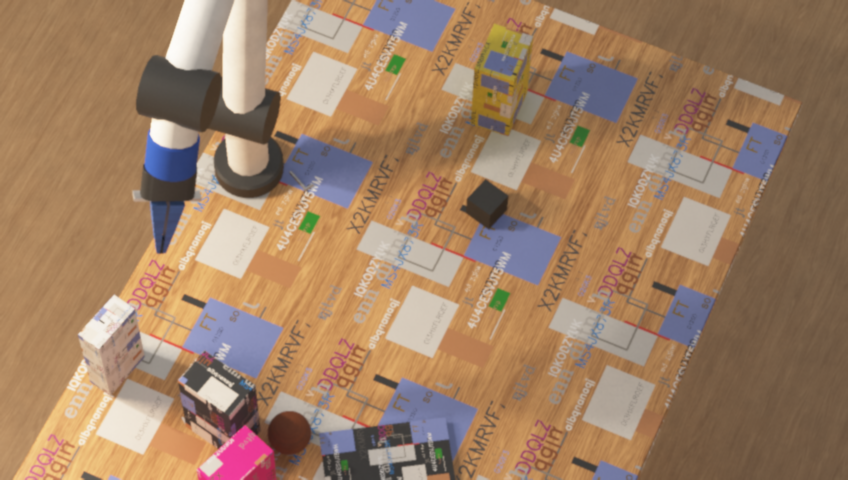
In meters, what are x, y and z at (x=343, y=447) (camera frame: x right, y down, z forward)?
(-0.123, 0.316, 3.527)

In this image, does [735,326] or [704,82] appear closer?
[704,82]

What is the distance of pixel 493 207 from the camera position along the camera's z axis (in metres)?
3.692

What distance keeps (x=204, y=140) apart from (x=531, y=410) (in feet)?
4.540

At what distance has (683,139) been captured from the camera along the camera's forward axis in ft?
12.519

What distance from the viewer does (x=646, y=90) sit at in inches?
151.98

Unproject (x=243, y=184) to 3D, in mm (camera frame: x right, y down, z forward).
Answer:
(-290, -89, 3719)

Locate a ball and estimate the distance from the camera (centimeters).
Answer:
[289, 432], 348.0 centimeters

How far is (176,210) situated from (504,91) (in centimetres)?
66.1

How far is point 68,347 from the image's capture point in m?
4.493

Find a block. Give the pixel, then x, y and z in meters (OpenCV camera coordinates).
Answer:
(487, 204), at (0.101, -0.057, 3.695)

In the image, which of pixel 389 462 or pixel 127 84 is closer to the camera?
pixel 389 462

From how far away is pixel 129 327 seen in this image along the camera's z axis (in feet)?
11.429

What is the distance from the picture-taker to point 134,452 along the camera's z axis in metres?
3.529

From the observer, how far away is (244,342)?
11.884ft

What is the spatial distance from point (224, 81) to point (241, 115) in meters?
0.063

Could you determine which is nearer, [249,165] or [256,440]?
[256,440]

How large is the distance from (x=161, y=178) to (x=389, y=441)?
0.587m

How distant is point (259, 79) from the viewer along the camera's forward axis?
11.570ft
